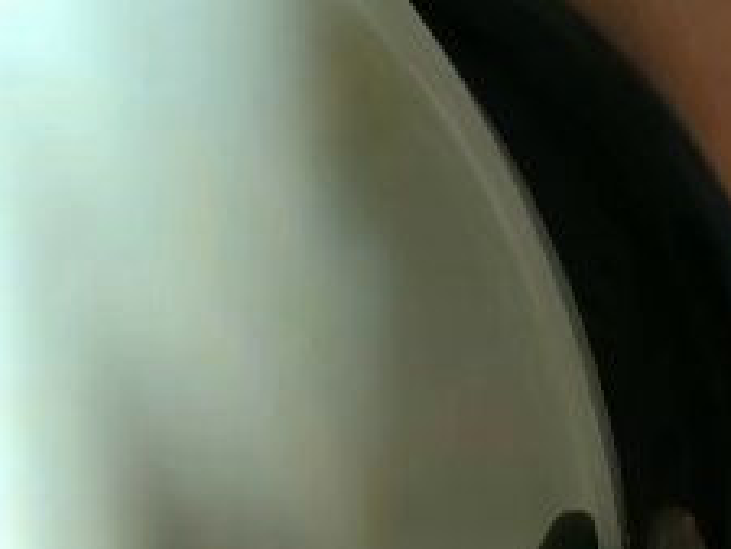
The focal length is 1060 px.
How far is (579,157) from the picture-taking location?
1.129ft

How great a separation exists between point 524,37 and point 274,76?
0.719ft

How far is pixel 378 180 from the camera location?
12.8 centimetres

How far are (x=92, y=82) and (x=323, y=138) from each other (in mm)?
35

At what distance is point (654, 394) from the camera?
332mm

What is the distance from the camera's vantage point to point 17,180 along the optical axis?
155 millimetres

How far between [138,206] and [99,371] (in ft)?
0.08

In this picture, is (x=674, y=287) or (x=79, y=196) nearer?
(x=79, y=196)

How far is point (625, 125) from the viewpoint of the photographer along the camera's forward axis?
338 mm

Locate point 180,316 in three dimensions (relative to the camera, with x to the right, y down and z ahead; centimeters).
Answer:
(-2.3, 0.5, 14.6)

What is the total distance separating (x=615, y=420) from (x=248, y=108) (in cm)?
22.1

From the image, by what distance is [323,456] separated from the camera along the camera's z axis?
136 millimetres

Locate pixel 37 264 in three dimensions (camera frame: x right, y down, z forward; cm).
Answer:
(-4.3, -0.2, 15.6)

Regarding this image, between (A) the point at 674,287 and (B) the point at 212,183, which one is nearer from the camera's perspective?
(B) the point at 212,183

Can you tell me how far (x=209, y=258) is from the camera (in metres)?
0.14

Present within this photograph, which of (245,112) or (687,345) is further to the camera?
(687,345)

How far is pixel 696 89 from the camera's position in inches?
14.50

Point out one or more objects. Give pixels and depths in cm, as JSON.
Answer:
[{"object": "pale blue-white plate", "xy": [34, 287], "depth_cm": 15.6}]
